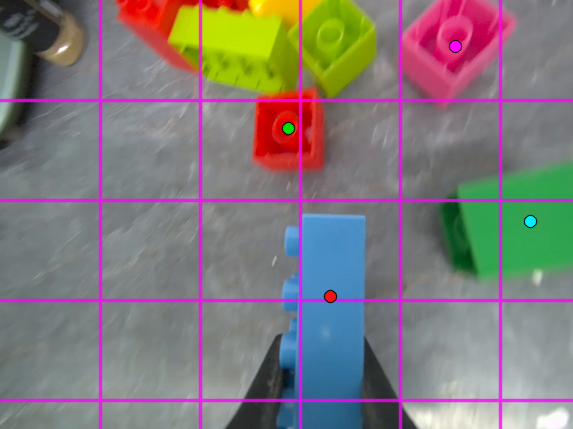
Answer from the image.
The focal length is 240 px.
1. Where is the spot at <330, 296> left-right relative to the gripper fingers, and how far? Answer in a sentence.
To be in line with the spot at <330, 296>, the fingertips should slide 0.4 cm to the right.
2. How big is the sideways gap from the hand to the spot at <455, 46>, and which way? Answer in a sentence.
The left/right displacement of the spot at <455, 46> relative to the tool tip is 6.3 cm to the right.
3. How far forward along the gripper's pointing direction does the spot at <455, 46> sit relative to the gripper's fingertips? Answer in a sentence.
The fingertips would draw even with the spot at <455, 46> after a forward move of 6.7 cm.
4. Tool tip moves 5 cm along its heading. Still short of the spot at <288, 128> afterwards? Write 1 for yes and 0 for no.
1
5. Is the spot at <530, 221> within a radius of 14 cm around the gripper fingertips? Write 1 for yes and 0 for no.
1
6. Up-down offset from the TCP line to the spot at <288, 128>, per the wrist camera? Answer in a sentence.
The up/down offset of the spot at <288, 128> from the tool axis, in the end effector's frame, is 6.9 cm up.
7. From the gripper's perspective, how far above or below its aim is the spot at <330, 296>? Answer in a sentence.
In the wrist camera image, the vertical offset of the spot at <330, 296> from the gripper's pointing line is 3.8 cm up.
